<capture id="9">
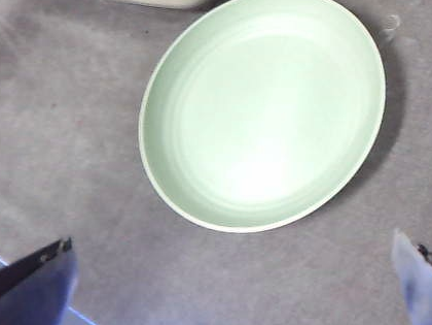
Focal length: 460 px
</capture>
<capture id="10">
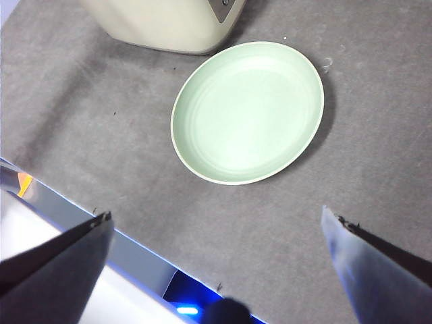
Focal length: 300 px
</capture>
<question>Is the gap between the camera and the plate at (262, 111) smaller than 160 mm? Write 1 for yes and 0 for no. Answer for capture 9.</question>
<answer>0</answer>
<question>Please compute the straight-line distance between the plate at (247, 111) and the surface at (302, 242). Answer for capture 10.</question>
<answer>174 mm</answer>
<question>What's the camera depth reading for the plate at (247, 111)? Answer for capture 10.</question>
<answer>394 mm</answer>
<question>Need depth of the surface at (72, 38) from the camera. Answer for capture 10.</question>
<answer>602 mm</answer>
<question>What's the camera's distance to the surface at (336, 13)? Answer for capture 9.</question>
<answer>343 mm</answer>
